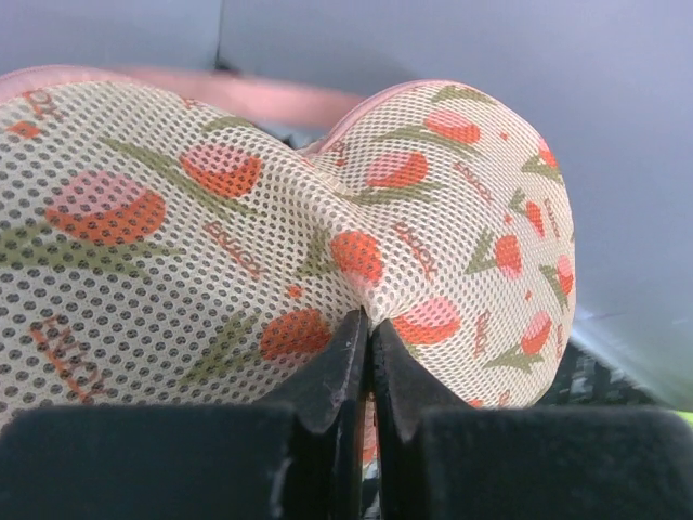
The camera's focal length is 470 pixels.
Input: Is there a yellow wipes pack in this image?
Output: no
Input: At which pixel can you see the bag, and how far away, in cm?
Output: (250,217), 14.8 centimeters
